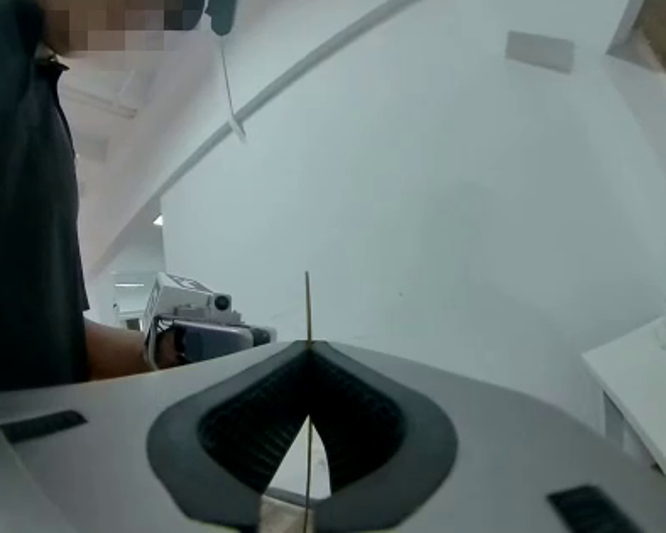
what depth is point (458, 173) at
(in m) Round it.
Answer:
About 0.76 meters.
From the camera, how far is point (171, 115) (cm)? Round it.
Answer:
It's roughly 159 centimeters from the lens.
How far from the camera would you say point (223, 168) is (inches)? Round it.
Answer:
Estimated at 52 inches.
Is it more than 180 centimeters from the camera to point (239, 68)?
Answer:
no
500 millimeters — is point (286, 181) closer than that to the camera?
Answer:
no
